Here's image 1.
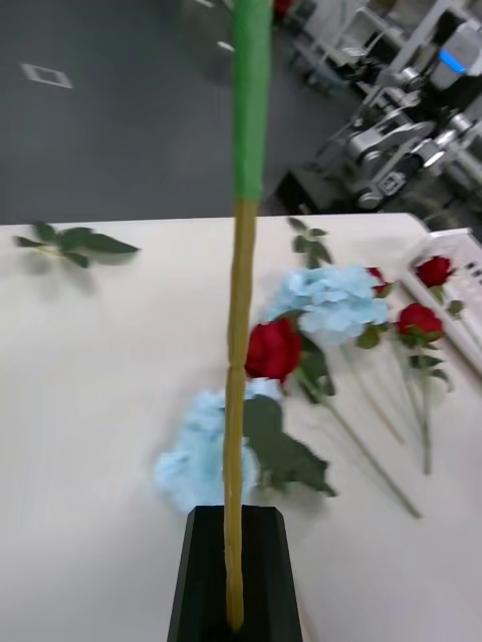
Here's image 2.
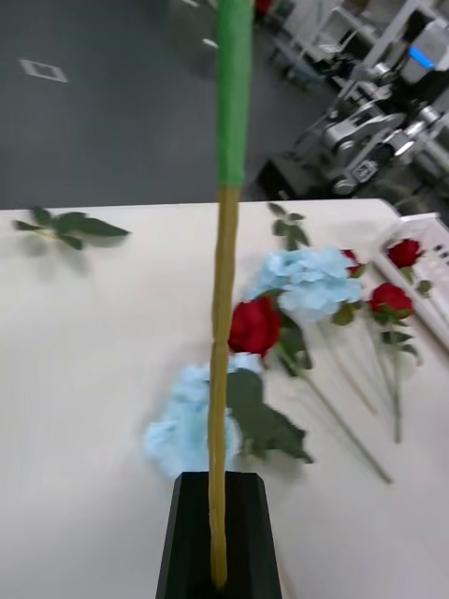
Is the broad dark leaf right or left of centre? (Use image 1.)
left
